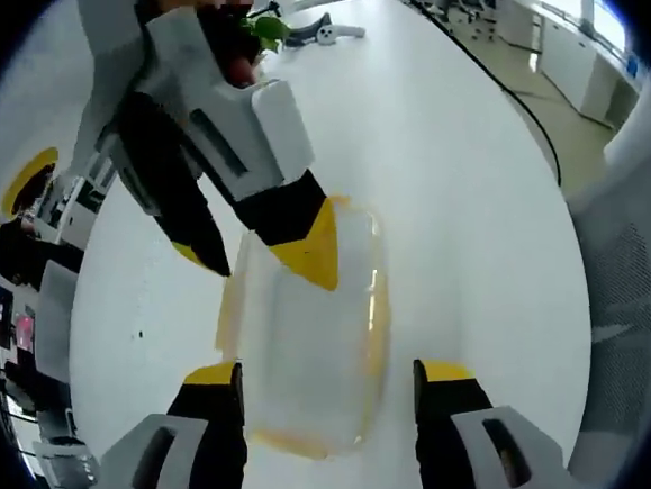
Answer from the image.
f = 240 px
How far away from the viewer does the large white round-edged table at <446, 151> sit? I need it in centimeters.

Around 24.4 centimeters

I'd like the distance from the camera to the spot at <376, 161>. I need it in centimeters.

Around 26.6 centimeters

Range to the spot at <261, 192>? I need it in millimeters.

Around 77 millimeters

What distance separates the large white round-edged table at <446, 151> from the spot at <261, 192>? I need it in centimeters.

Around 25.4 centimeters

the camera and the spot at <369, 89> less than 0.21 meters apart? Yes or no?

No

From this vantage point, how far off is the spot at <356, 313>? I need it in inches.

Around 8.1 inches

